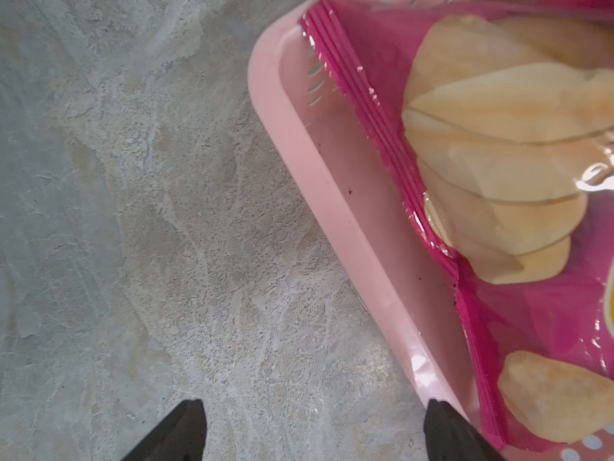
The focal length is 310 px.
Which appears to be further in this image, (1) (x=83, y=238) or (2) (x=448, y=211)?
(1) (x=83, y=238)

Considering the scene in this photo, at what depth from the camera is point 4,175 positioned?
0.178m

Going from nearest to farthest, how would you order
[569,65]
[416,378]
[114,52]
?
[569,65]
[416,378]
[114,52]

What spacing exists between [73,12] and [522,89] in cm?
22.0

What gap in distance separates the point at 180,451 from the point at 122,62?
0.601 feet

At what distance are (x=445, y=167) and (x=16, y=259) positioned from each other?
0.747 feet

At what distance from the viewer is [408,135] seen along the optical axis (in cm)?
9.6

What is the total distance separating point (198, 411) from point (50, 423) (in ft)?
0.483

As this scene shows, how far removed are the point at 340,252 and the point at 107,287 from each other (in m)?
0.152

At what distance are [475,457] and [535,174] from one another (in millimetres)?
71

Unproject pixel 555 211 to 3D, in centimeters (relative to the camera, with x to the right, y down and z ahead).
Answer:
(7.3, -0.5, 8.7)

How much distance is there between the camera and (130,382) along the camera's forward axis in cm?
18.5

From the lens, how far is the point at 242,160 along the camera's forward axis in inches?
7.06

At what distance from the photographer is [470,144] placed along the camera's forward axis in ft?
0.293

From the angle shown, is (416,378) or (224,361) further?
(224,361)

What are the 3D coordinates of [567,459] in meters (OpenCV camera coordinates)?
(0.135, 0.110, 0.151)

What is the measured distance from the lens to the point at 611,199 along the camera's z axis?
3.31 inches

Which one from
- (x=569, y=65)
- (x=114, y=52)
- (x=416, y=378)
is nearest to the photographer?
(x=569, y=65)

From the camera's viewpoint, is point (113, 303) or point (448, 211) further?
point (113, 303)

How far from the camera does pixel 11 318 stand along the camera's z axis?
182mm

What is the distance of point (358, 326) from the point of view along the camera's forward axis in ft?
0.606

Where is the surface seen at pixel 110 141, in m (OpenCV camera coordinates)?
(-0.110, -0.047, 0.178)

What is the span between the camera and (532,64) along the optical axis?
8.4cm
